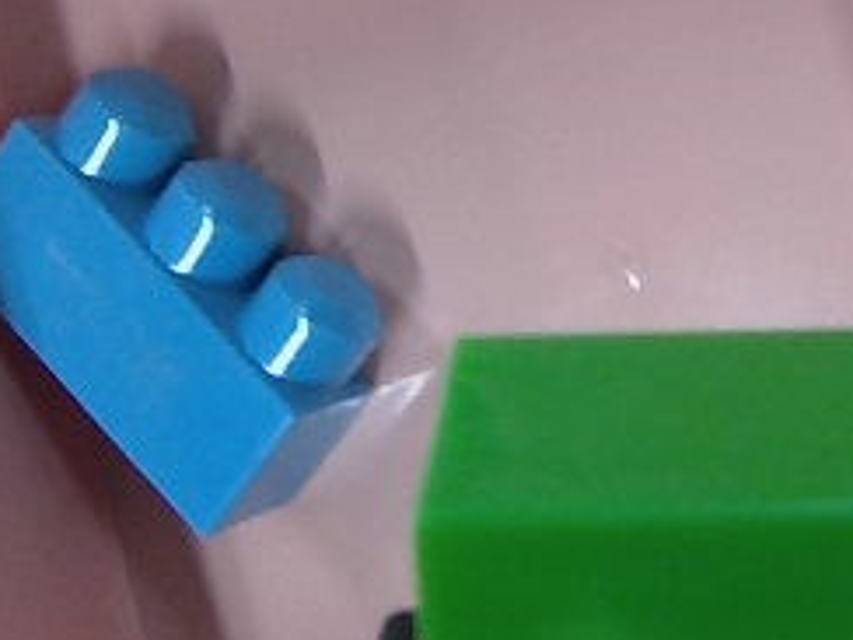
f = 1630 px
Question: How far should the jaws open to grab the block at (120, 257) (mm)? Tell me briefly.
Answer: Side to side, the width of the block at (120, 257) is about 63 millimetres.

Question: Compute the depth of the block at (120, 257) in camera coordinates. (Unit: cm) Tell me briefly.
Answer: Seen from the camera, the block at (120, 257) lies at a depth of 35.5 centimetres.

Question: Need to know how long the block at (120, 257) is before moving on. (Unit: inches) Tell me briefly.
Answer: Taking its longest dimension, the block at (120, 257) measures about 4.0 inches.

